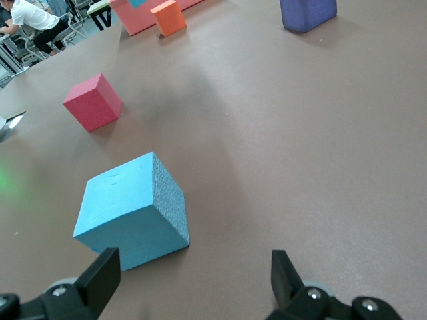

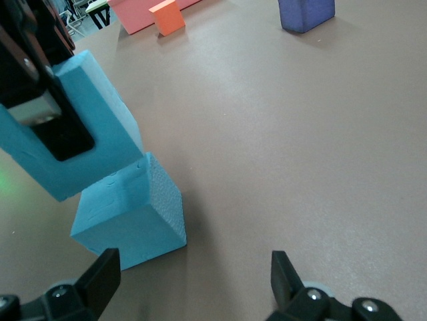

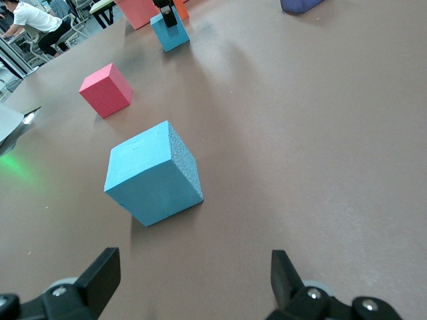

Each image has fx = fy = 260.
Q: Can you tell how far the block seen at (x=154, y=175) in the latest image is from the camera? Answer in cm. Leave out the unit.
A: 20.4
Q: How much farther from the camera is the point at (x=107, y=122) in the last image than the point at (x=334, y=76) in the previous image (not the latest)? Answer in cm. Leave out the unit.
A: 14.7
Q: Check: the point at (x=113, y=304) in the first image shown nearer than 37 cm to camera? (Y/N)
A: Y
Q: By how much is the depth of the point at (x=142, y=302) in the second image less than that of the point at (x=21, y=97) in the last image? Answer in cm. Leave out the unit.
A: 67.3
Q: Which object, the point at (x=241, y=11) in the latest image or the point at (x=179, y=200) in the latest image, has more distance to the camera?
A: point at (x=241, y=11) in the latest image
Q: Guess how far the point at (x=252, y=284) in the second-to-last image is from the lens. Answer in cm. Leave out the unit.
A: 17.0
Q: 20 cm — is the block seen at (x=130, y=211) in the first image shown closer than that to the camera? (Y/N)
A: Y
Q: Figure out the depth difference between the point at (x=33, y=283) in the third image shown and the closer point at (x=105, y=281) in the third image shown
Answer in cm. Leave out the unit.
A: 12.5
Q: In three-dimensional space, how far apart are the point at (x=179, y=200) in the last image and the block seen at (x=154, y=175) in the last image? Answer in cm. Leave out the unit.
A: 3.7
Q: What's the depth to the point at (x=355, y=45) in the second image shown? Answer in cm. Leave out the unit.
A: 32.2
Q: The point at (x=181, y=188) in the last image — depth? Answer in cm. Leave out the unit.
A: 22.0
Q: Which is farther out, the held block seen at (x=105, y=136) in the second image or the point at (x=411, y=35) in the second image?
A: point at (x=411, y=35) in the second image
